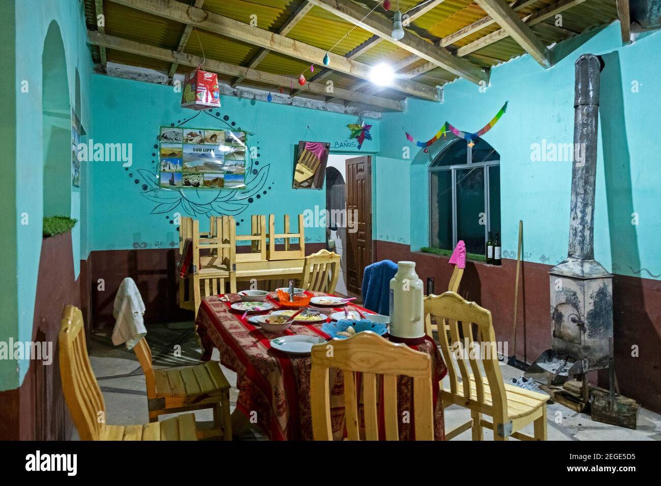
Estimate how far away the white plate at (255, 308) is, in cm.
269.5
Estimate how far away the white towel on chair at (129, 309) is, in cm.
222.3
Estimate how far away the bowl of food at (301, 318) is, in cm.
253.9
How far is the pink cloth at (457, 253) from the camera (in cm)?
452.3
